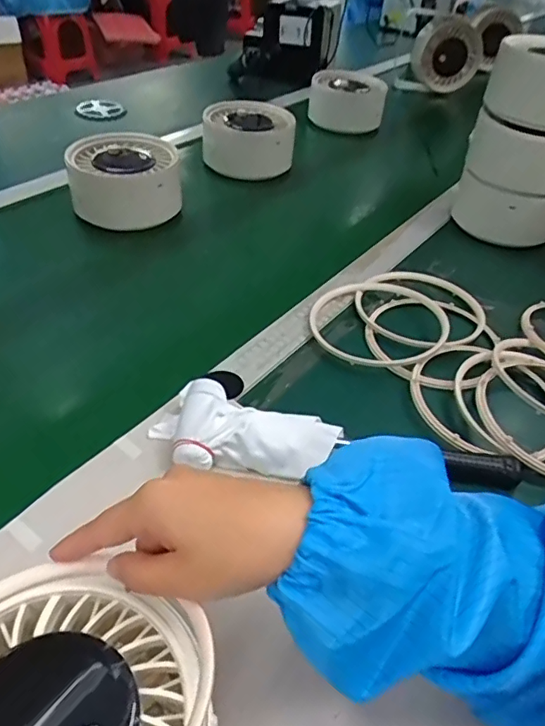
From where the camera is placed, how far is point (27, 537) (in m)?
0.367

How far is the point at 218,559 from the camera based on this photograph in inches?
9.26

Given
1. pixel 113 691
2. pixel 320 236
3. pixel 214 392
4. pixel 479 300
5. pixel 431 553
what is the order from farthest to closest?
1. pixel 320 236
2. pixel 479 300
3. pixel 214 392
4. pixel 113 691
5. pixel 431 553

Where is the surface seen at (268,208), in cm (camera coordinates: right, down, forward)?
(-0.7, -26.4, 93.5)

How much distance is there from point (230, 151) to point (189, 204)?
0.110 metres

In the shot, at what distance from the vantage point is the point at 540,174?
2.276 feet

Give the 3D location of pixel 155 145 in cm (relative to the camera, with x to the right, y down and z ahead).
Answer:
(-15.6, -29.0, 72.7)

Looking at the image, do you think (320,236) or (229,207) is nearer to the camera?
(229,207)

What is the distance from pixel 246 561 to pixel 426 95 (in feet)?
4.827

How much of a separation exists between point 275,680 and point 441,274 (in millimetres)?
480

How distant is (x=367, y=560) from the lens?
222mm

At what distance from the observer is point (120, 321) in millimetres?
881

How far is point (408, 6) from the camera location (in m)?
1.637

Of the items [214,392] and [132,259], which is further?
[132,259]

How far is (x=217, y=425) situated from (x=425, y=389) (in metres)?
0.205

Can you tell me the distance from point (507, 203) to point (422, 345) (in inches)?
11.66

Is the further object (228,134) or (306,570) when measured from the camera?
(228,134)

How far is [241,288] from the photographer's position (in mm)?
971

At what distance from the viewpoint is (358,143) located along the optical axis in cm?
104.7

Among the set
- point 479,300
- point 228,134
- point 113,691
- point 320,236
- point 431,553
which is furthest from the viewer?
point 320,236

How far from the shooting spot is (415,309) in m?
0.587

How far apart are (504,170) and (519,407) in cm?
38.4

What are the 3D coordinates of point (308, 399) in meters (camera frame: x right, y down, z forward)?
(0.031, 0.033, 0.484)
